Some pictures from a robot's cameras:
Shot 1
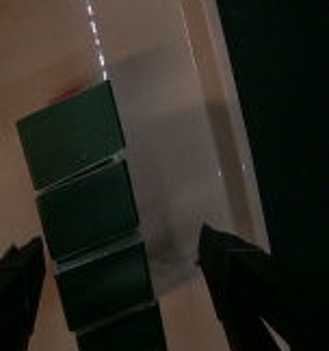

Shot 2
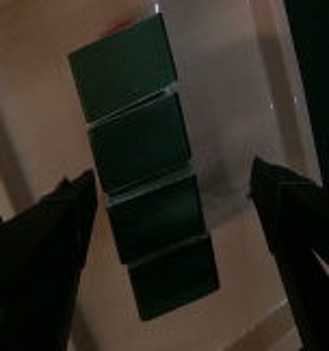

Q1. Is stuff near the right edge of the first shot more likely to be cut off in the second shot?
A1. yes

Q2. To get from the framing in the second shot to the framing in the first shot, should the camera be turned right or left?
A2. right

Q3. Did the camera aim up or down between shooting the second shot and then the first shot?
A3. up

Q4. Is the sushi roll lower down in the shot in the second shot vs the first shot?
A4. no

